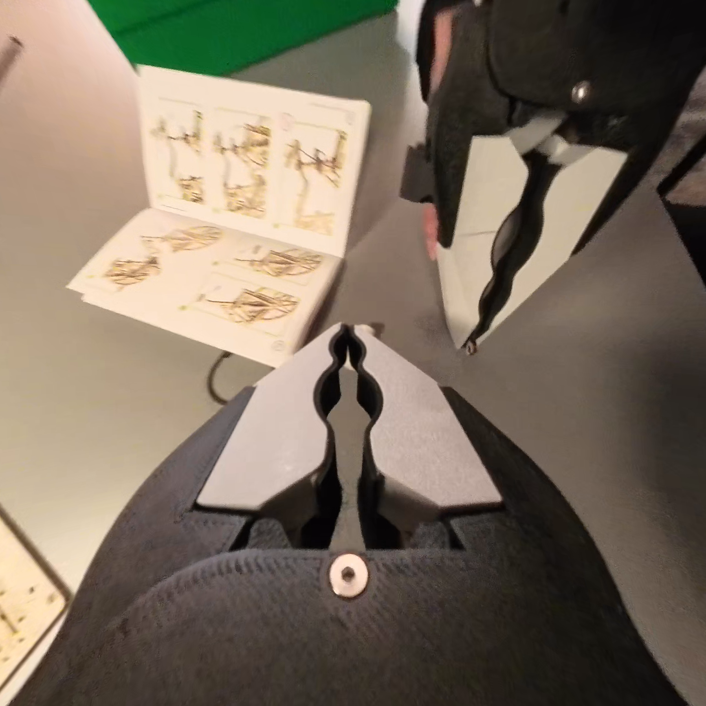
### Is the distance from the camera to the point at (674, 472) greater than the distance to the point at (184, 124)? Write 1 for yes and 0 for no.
0

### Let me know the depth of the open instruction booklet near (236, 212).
approx. 232 millimeters

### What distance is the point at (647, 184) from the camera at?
approx. 224 millimeters

